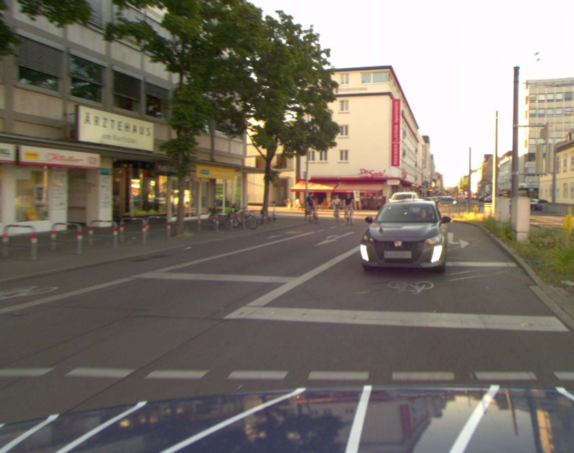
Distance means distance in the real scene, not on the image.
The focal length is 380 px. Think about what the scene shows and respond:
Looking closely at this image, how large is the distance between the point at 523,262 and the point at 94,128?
1463 centimetres

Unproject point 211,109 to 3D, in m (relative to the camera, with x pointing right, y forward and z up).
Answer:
(-3.01, 16.87, 5.07)

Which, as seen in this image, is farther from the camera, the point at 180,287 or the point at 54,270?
the point at 54,270

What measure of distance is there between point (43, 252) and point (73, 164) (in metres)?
3.66

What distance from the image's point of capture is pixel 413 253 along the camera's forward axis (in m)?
7.21

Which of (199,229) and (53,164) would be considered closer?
(53,164)

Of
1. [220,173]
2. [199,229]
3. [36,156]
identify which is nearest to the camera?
[36,156]

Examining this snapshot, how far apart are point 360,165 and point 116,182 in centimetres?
2722

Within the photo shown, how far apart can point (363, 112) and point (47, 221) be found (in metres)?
32.5

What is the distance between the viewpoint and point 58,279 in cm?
923

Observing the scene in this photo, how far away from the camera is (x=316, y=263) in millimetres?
9664

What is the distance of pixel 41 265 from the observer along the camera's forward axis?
10394mm

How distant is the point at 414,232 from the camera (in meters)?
7.73

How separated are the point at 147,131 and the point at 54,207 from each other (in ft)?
14.0

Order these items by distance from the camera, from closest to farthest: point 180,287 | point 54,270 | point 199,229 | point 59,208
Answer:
point 180,287, point 54,270, point 59,208, point 199,229

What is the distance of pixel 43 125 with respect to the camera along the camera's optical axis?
600 inches

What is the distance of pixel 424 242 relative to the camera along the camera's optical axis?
7128mm

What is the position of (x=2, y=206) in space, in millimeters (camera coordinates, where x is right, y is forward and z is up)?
(-8818, 14425, 721)

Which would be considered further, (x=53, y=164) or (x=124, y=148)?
(x=124, y=148)

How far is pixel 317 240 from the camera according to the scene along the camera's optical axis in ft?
48.3

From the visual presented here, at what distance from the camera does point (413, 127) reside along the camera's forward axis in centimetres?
6407

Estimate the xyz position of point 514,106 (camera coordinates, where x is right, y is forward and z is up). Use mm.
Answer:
(8463, 12250, 4447)

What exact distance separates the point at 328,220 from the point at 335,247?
39.8 feet
